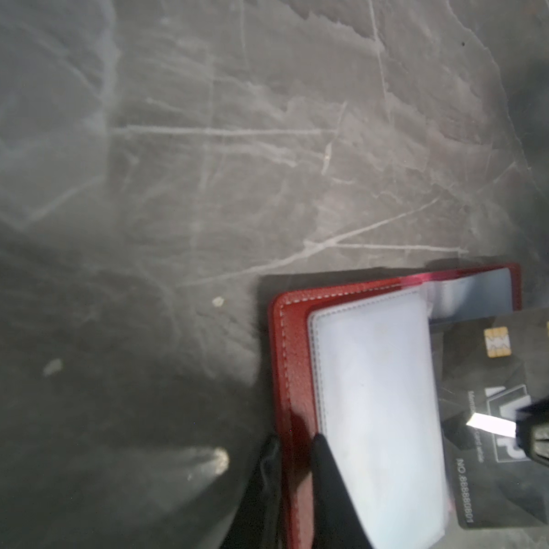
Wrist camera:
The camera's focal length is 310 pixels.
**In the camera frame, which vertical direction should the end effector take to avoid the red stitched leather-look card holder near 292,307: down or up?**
down

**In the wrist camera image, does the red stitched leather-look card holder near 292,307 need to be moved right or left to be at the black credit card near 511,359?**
right

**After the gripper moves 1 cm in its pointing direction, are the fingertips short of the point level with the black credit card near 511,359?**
yes

